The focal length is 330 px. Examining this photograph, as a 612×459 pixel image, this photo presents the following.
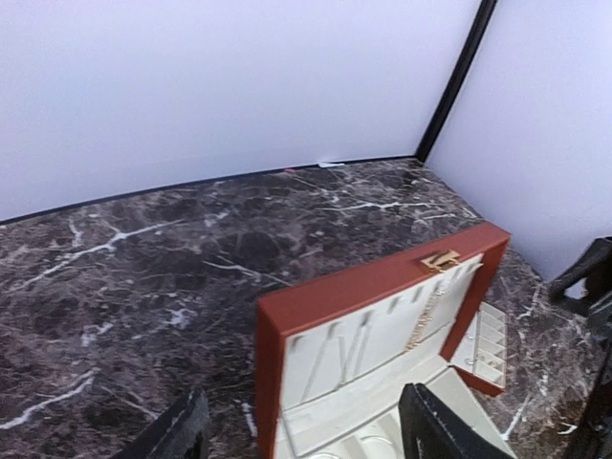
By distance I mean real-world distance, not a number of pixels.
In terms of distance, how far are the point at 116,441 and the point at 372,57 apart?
28.65 inches

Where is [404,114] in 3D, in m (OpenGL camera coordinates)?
(0.267, 0.291, -0.756)

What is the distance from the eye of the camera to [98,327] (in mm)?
322

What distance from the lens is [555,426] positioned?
33.2cm

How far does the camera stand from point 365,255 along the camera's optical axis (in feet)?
1.695

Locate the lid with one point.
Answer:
[383,307]

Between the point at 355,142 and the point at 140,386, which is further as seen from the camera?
the point at 355,142

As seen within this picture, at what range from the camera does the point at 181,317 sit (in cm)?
36.4

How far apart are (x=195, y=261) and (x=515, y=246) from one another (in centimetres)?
75.5

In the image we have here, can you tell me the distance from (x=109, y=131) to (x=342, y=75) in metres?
0.431

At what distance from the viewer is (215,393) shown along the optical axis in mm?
309

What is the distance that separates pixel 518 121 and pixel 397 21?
383 mm

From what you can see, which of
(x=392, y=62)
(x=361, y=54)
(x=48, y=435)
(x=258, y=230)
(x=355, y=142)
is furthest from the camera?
(x=355, y=142)

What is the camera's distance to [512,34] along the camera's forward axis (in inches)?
23.01

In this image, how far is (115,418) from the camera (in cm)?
25.6

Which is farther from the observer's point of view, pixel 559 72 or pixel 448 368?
pixel 559 72

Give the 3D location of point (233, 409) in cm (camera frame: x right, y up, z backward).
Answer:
(-6.6, -18.4, -30.0)

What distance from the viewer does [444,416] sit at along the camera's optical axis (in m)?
0.068
